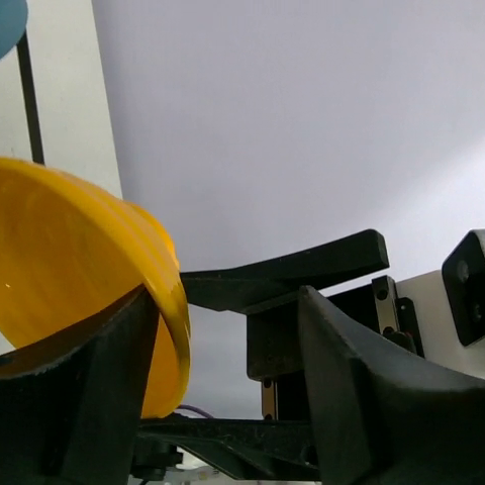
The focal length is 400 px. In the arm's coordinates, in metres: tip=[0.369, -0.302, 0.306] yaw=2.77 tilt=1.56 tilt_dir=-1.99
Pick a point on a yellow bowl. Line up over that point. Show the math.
Yellow bowl: at (46, 248)
Going straight down, the gripper lands at: (184, 294)
Offset right in the picture ≈ 0.007 m, after correcting for the viewing angle (in raw pixels, the point is left of the landing spot)
Offset up in the picture ≈ 0.035 m
Picture right, in the arm's axes = (cos(yaw), sin(yaw)) = (cos(2.77), sin(2.77)) = (-0.932, 0.363)
Picture up, in the arm's axes = (-sin(yaw), cos(yaw)) = (-0.363, -0.932)
Move = offset right × picture right + offset up × picture up = 0.007 × (-0.932, 0.363) + 0.035 × (-0.363, -0.932) = (-0.019, -0.030) m
Goal = tip + move = (0.369, -0.302) + (-0.019, -0.030) = (0.350, -0.332) m
Length of the move = √((-0.019)² + (-0.030)²) = 0.036 m
Lined up already (within 0.02 m)? 0.036 ≥ 0.02, so no
